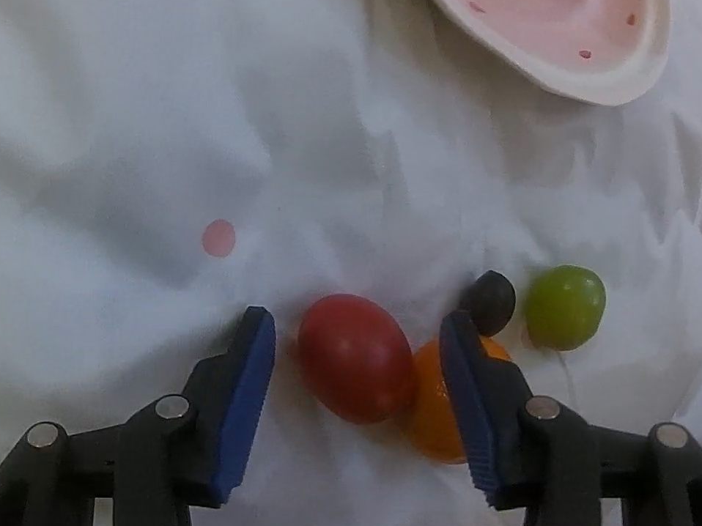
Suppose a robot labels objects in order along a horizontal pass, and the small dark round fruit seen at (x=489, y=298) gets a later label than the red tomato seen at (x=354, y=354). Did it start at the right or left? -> Left.
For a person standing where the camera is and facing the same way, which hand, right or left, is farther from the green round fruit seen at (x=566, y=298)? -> Left.
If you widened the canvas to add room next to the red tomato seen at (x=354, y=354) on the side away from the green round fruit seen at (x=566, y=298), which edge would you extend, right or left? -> Left.
